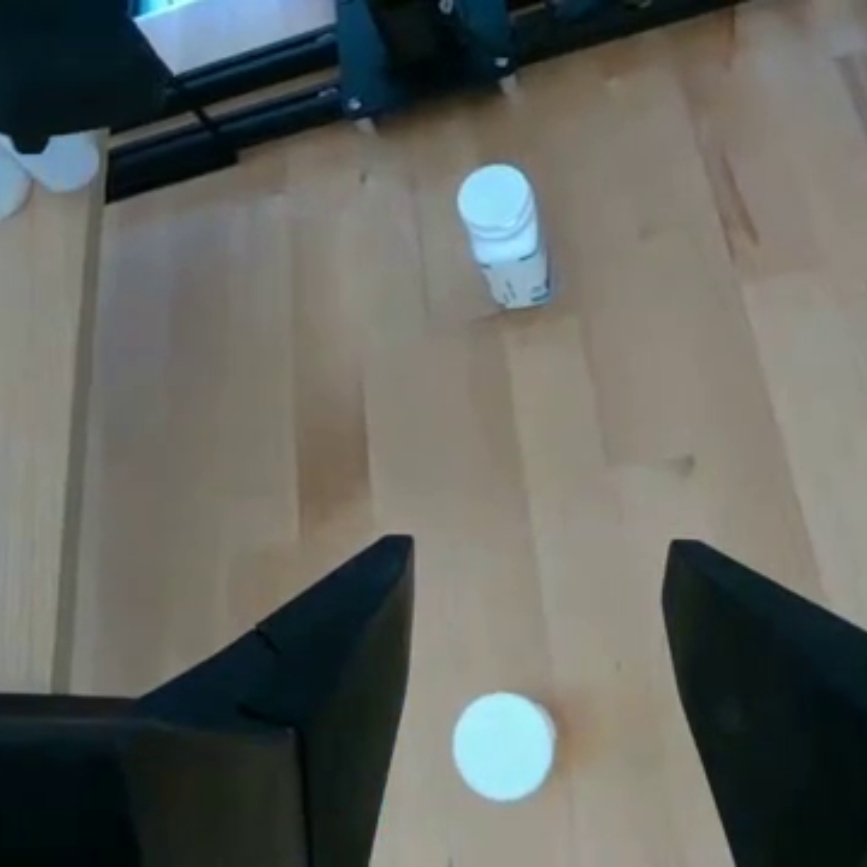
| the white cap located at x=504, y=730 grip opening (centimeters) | 4.4 |
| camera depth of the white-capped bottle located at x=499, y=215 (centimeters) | 41.3 |
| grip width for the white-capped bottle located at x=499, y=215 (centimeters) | 3.7 |
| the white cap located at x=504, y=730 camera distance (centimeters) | 34.4 |
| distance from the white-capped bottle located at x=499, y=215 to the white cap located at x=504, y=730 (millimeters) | 257 |
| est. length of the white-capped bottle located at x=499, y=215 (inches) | 3.4 |
